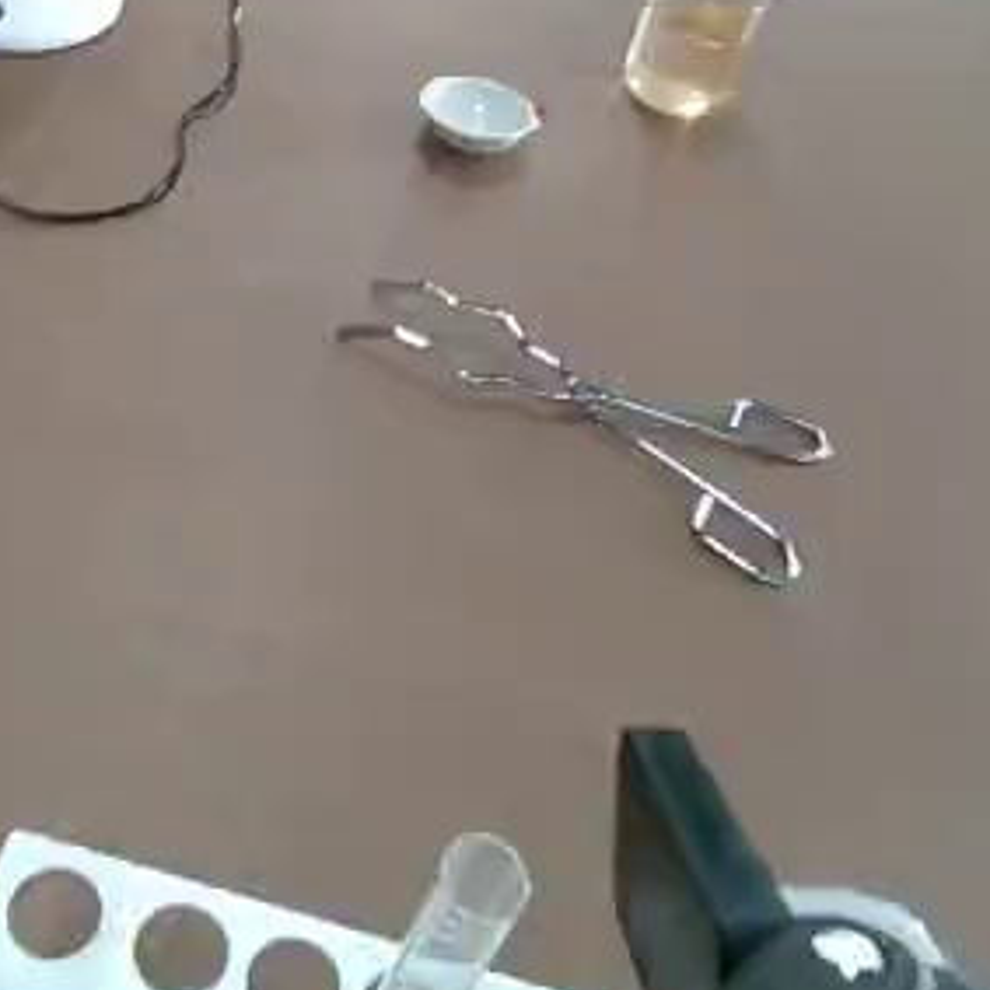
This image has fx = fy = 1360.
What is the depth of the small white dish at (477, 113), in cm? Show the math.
True size: about 6.7 cm
Edge pixels: (428, 117), (540, 117)
Size in pixels = 540 - 428 = 112 px
Distance = focal length * true size / size in pixels = 1360 * 6.7 / 112 = 81.4 cm
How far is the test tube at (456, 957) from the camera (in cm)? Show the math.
True size: about 1.9 cm
Edge pixels: (407, 933), (485, 972)
Size in pixels = sqrt((485 - 407)^2 + (972 - 933)^2) = 87 px
Distance = focal length * true size / size in pixels = 1360 * 1.9 / 87 = 29.7 cm
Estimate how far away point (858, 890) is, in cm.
47.4
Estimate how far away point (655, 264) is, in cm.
73.5
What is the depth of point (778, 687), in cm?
53.5
